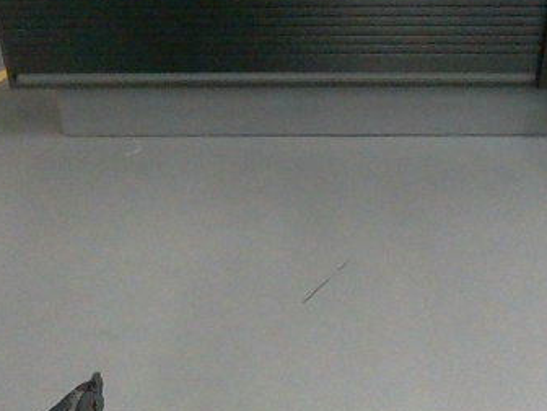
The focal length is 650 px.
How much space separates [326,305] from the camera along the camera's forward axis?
1.122 meters

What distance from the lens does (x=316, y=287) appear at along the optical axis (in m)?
1.169

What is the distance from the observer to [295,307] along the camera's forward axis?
3.673 ft

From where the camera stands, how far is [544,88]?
163.1 cm

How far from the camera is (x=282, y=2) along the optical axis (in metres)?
1.610

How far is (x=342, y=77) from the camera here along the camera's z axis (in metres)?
1.676

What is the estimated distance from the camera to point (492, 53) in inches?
63.62

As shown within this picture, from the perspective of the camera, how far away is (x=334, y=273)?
1212mm

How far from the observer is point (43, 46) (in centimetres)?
171.1
